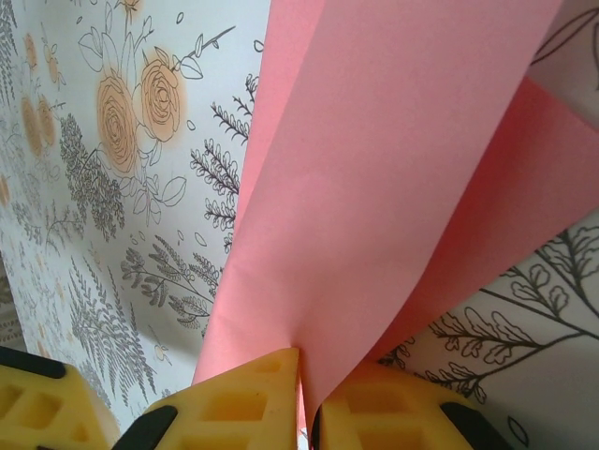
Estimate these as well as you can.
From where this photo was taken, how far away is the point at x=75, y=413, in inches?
About 4.5 in.

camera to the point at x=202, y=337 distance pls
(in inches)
About 5.4 in.

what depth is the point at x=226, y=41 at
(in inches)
About 3.6 in.

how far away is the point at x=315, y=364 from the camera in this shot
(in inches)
About 3.2 in.

